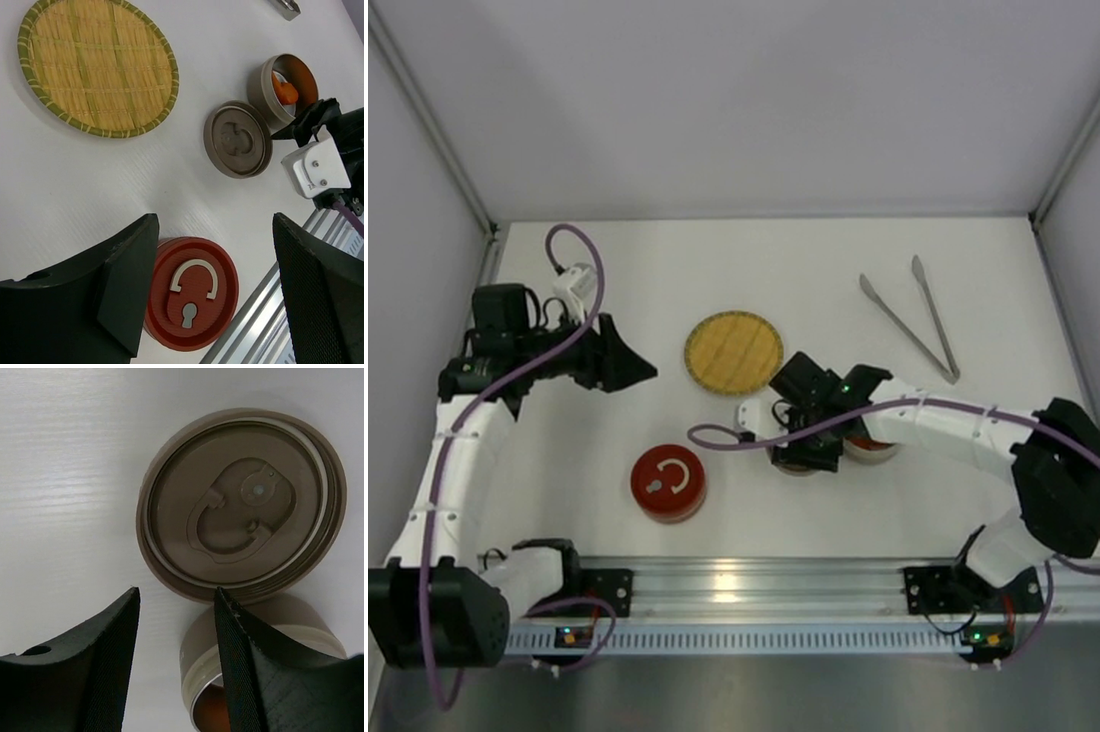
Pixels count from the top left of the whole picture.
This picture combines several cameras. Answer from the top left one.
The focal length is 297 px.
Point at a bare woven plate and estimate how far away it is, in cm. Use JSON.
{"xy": [99, 67], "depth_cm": 34.7}
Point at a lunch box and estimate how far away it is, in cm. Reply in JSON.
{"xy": [258, 85], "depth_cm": 44.9}
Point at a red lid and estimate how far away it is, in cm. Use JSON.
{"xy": [192, 291], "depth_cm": 31.2}
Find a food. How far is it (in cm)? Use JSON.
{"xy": [286, 91], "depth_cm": 49.1}
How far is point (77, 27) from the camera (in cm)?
33.5
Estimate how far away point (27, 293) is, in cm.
4.9
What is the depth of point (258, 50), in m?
0.51
